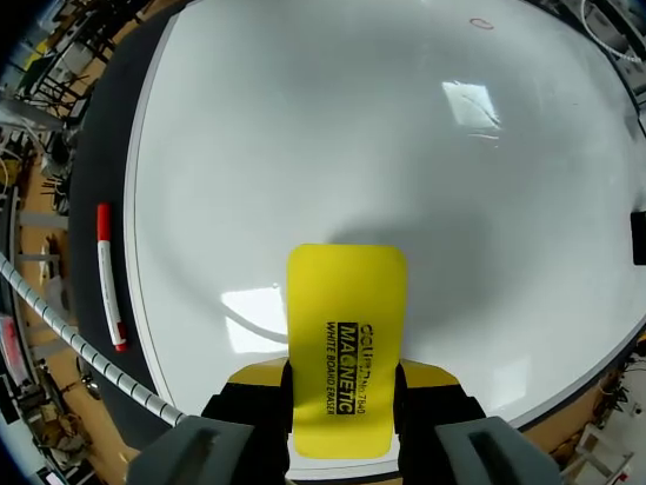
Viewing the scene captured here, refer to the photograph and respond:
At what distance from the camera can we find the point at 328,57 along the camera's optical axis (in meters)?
0.164

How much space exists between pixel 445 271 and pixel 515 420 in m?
0.177

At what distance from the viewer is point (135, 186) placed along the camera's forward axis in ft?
0.569

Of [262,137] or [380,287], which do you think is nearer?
[380,287]

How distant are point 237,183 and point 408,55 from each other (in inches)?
6.92

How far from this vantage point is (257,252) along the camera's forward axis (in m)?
0.159

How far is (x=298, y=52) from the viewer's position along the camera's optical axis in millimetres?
167

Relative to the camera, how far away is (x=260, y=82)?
167 mm

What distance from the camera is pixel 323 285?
0.307ft

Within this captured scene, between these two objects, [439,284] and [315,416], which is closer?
[315,416]

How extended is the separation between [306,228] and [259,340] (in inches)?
3.22

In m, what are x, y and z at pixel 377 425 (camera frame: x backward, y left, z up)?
(-0.084, -0.022, -0.079)

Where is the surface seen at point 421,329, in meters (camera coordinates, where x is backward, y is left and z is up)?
(-0.146, -0.064, -0.056)

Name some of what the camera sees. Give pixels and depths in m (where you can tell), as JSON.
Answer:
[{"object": "eraser", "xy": [348, 310], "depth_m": 0.092}, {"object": "pen", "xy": [108, 276]}]

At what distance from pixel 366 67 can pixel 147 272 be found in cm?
24.1

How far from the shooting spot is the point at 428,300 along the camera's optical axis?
0.147 meters

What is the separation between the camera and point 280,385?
75mm

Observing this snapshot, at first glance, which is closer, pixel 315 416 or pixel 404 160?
pixel 315 416
